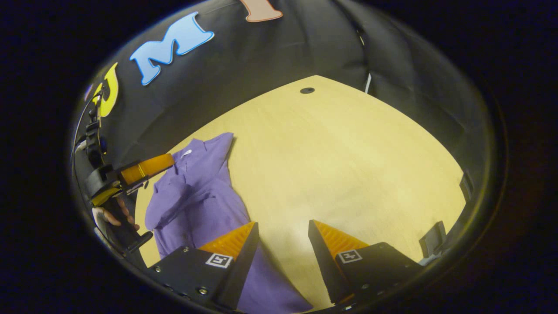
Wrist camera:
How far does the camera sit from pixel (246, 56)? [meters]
About 0.382 meters from the camera.
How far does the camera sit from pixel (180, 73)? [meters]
About 0.323 meters from the camera.
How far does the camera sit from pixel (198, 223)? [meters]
About 0.247 meters from the camera.
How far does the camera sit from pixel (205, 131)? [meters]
About 0.517 meters from the camera.
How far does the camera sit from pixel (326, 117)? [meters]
About 0.332 meters from the camera.
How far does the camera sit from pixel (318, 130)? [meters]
About 0.314 meters from the camera.
